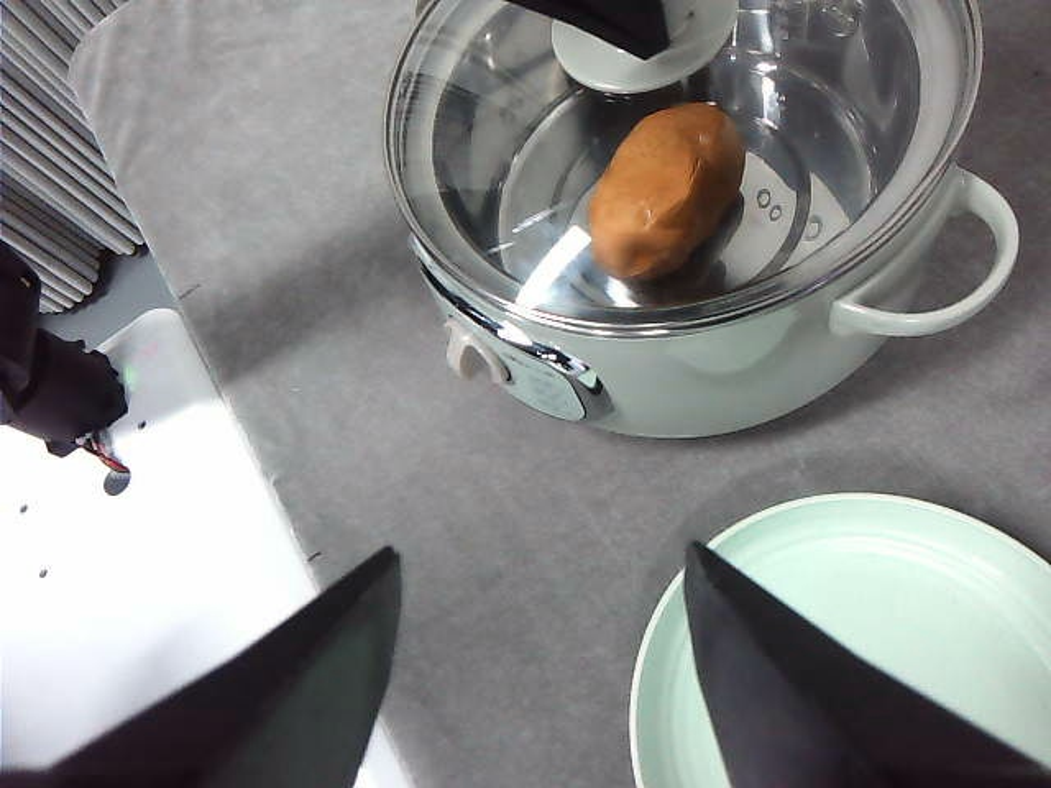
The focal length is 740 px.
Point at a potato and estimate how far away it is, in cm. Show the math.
Position in the image: (669, 184)
Opposite edges: (610, 274), (719, 110)
Apparent span = sqrt((719 - 610)^2 + (274 - 110)^2) = 197 px
Actual span: about 9.0 cm
Depth = focal length * actual span / apparent span = 740 * 9.0 / 197 = 33.8 cm
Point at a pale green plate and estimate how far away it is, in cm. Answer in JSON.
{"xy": [931, 595], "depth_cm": 33.1}
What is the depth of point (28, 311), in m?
0.414
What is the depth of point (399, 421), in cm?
43.7
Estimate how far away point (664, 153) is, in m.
0.335
